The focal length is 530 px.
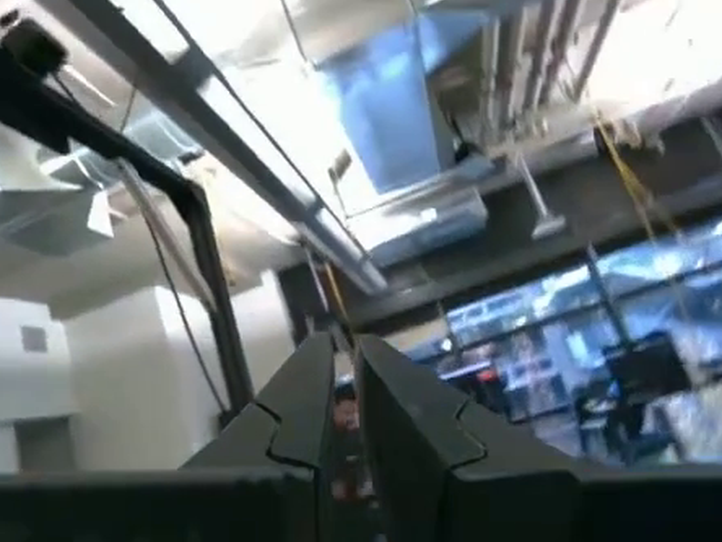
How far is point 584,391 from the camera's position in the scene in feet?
15.379

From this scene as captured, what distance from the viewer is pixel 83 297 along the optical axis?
15.577 feet

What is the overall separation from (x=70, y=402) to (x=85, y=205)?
9.193ft

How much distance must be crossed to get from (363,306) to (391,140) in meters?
2.182

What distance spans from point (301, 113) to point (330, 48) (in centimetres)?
46.2

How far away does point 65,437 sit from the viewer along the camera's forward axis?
4.517 meters

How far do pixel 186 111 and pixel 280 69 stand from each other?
91.8cm

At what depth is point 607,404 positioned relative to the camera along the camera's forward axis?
15.122ft

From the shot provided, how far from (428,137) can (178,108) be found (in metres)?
2.064

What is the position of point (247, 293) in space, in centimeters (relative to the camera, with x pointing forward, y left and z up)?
(531.4, 115.7, -23.0)

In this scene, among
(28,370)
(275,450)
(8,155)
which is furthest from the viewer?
(28,370)

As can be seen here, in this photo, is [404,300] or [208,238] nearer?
[208,238]

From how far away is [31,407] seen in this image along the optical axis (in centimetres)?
410.0

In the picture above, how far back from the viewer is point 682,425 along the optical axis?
4.475m

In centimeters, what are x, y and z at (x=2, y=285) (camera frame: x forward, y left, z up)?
(410.9, 298.4, -12.4)

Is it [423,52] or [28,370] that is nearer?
[423,52]

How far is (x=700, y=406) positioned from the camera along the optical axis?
4.484 metres

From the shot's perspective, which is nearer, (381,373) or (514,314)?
(381,373)

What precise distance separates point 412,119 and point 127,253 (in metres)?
2.530

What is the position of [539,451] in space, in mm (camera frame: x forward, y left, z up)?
(66, -21, -22)

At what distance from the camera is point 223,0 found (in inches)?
84.10

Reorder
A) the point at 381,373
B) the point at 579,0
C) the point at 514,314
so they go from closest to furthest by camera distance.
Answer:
1. the point at 381,373
2. the point at 579,0
3. the point at 514,314

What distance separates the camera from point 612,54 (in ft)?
12.304
